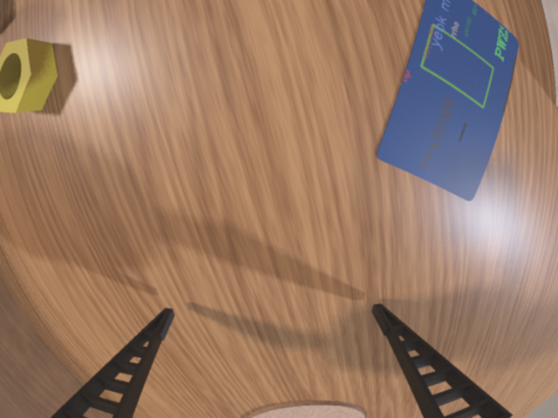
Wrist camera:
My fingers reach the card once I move 7.0 cm right, 9.3 cm up and 0.0 cm back.
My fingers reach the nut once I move 9.5 cm left, 10.7 cm up and 1.0 cm back.
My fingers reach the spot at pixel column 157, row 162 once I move 4.3 cm left, 6.5 cm up and 0.6 cm forward.
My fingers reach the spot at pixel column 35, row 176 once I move 12.0 cm left, 6.3 cm up and 0.8 cm forward.
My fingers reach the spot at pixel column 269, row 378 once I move 0.3 cm left, 6.1 cm down and 1.0 cm forward.
